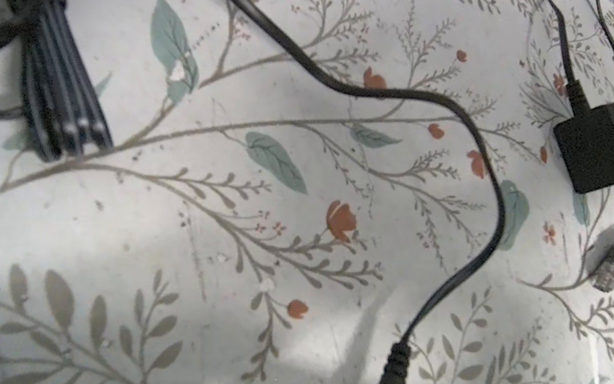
Tell me how far into the scene the loose network plug seen at 611,270 sits, measured from the camera.
(A) 0.112m
(B) 0.201m
(C) 0.062m
Answer:
(B) 0.201m
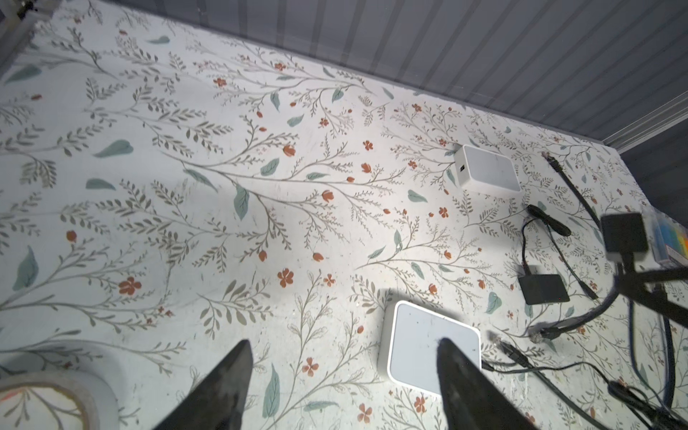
Tell me how far into the scene the plug seen at 503,346 sits, measured from the camera.
(A) 0.166m
(B) 0.290m
Answer:
(B) 0.290m
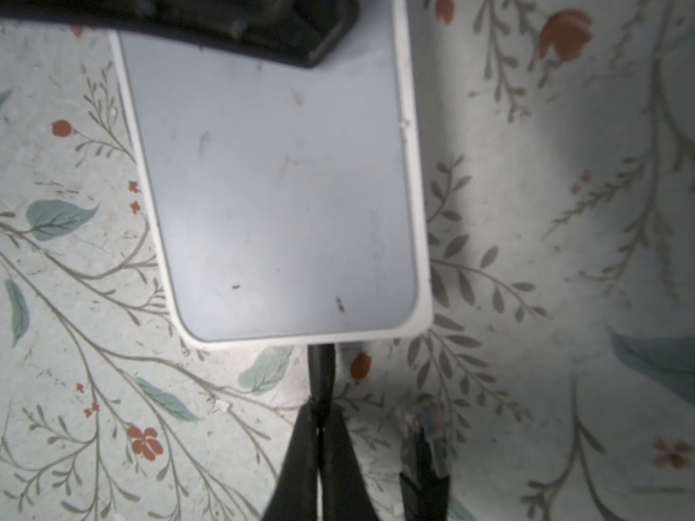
Tell me how far into the scene point 589,206 sits, measured from the camera.
(A) 0.085m
(B) 0.039m
Answer:
(A) 0.085m
